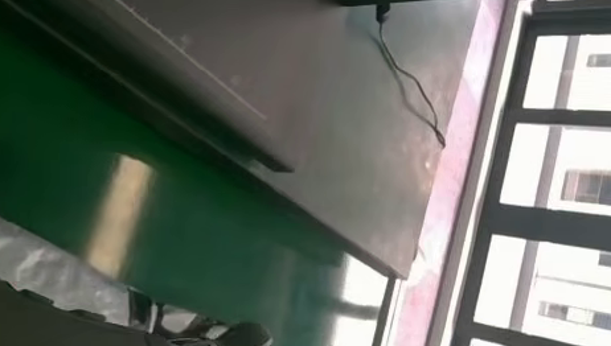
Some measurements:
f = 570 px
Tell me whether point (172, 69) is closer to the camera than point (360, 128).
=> yep
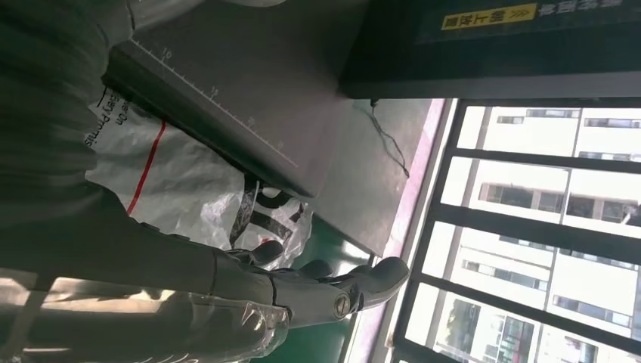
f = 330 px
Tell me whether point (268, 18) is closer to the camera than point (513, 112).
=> yep
